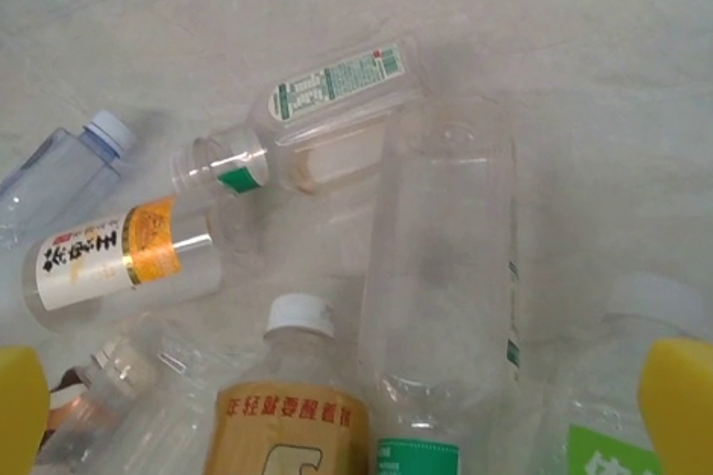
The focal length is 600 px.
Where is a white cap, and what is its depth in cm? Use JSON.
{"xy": [293, 310], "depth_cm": 26.3}
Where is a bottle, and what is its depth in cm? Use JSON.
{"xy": [288, 443], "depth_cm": 21.3}
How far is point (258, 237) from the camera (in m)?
0.352
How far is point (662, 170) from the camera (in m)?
0.290
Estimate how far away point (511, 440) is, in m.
0.243
